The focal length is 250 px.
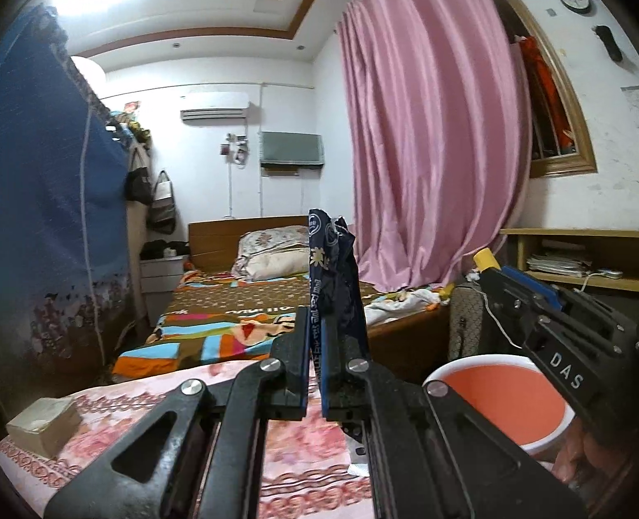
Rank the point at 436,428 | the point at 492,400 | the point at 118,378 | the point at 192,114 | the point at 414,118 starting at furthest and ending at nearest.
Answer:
the point at 192,114 > the point at 414,118 > the point at 118,378 > the point at 492,400 > the point at 436,428

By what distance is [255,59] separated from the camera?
240.1 centimetres

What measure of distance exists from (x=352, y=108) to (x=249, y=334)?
1.694 metres

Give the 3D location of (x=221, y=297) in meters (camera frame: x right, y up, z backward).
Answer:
(-0.583, -0.228, -1.418)

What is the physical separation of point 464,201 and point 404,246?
44.9cm

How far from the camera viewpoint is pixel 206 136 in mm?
2304

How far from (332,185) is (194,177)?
1464mm

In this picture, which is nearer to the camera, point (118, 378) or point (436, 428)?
point (436, 428)

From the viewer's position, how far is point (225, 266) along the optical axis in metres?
2.365

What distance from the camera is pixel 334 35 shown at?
2062mm

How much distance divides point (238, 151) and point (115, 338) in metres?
2.169

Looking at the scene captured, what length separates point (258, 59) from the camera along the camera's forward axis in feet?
7.913

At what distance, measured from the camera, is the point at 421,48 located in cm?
96.2

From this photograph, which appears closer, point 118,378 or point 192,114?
point 118,378

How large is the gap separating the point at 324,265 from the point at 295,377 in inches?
2.28

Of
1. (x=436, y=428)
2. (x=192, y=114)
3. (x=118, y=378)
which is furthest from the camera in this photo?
(x=192, y=114)

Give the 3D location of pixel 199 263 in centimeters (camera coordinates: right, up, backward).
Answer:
(-116.6, -4.5, -227.3)

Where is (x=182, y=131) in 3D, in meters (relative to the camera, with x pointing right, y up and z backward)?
(-1.486, 1.387, -2.194)

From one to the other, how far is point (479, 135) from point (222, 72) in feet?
9.522

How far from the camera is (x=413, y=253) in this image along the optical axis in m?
1.326

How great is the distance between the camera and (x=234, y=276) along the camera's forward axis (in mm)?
2144

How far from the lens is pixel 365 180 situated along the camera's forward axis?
1649 millimetres

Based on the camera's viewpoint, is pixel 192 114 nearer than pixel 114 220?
No
